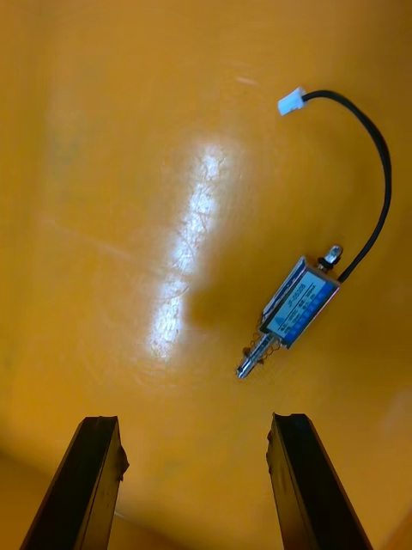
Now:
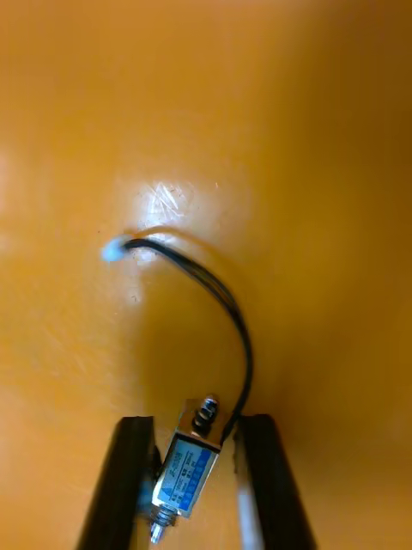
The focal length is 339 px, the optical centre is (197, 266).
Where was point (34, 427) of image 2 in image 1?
[144, 285]
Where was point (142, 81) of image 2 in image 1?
out of view
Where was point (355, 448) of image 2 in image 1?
out of view
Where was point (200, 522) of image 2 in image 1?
[284, 375]
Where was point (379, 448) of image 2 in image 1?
out of view
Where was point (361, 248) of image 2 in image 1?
out of view
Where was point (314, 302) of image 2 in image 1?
out of view
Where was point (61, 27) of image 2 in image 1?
out of view
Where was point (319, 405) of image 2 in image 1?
out of view
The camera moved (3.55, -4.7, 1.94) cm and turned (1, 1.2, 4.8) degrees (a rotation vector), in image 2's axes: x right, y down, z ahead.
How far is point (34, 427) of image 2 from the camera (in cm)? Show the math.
Same point in image 1: (144, 285)
Lens distortion: small
With the camera's turn undone = (144, 285) rotated by (-1, -1.2, -4.8) degrees = (139, 296)
Parallax in y = 296 − 427 = -131 px
Pixels from centre = 296 − 266 = 30 px
Depth = (focal length × move down − pixels from centre × move ahead) / parallax = (339 × (-4.7) − 30 × 1.94) / (-131) = (-1593.3 − 58.2) / (-131) = -1651.5 / (-131) = 12.6 cm
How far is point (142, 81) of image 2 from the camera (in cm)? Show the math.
Same point in image 1: out of view, so can't triangulate
Depth ≈ 8.2 cm
